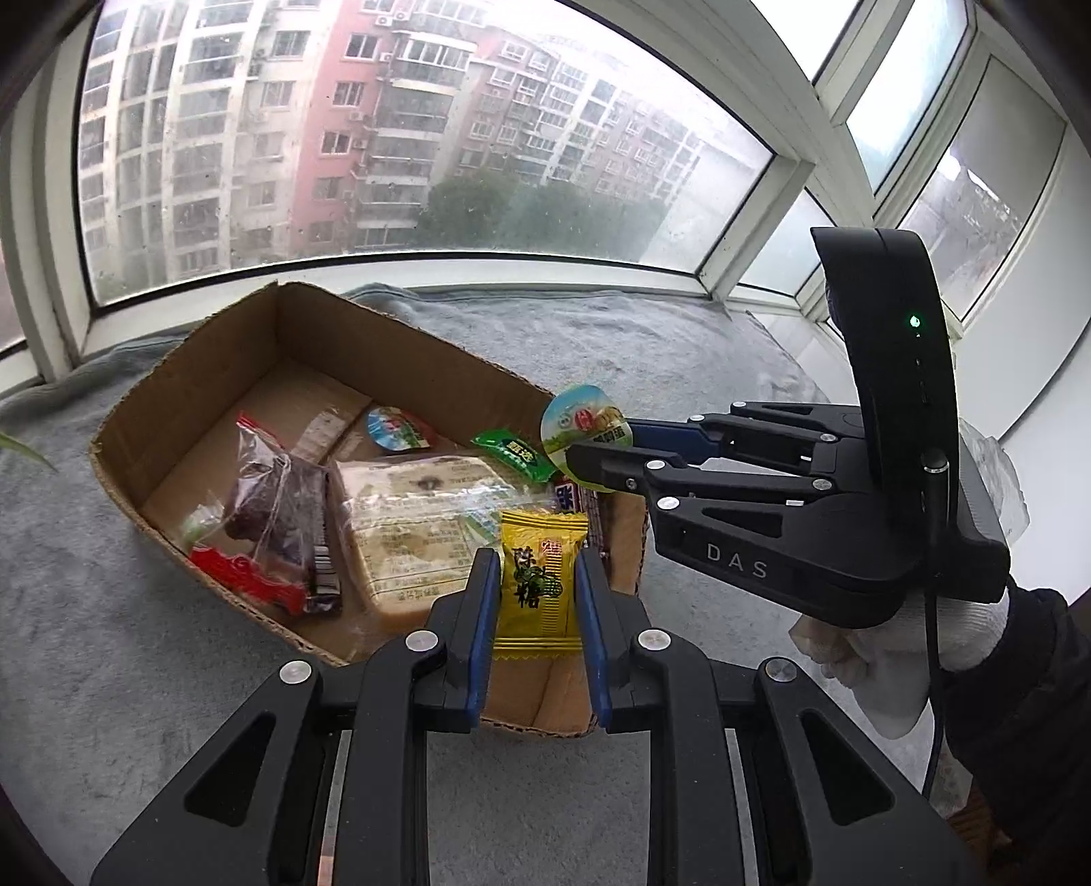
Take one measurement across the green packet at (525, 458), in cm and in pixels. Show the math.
True size ≈ 4.5 cm
Endpoints: (483, 432), (552, 475)
Apparent size = √((552 - 483)² + (475 - 432)²) = 81 px
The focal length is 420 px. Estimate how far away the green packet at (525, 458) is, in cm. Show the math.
Depth = focal length × true size / apparent size = 420 × 4.5 / 81 = 23.3 cm
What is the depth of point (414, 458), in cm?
20.5
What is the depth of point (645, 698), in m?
0.066
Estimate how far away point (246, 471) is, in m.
0.145
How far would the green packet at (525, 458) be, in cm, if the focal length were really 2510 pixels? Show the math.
Depth = focal length × true size / apparent size = 2510 × 4.5 / 81 = 139.4 cm
